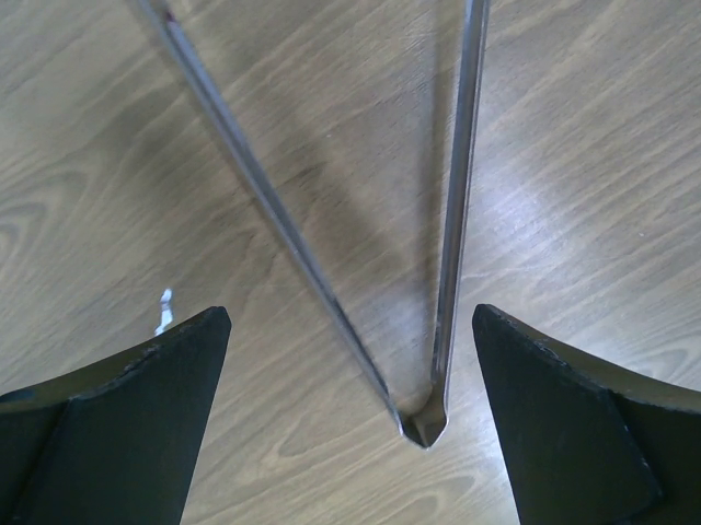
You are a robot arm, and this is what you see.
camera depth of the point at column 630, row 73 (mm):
179
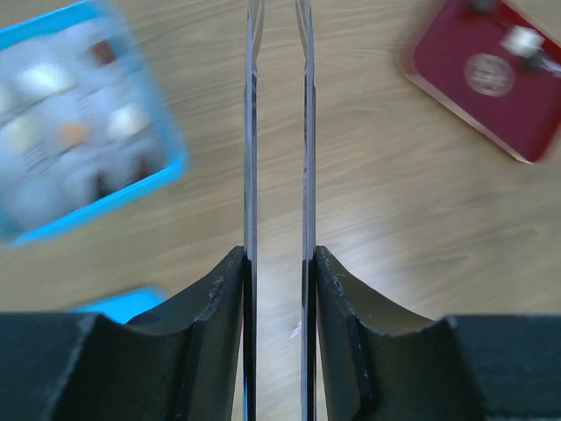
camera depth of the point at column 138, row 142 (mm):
367
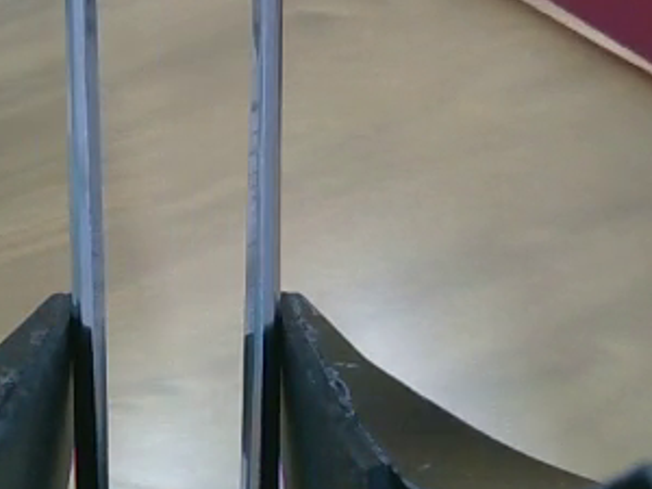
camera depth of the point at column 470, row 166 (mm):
458
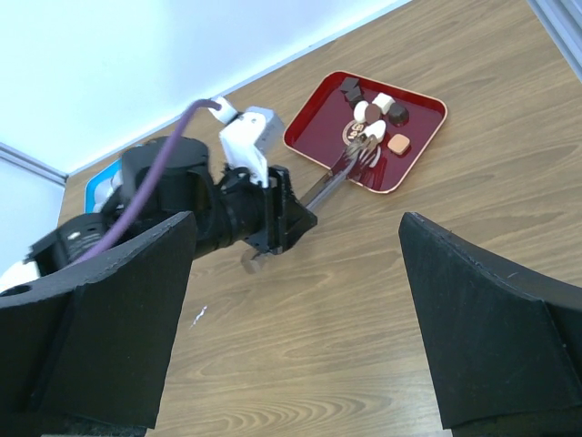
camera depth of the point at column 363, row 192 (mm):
563
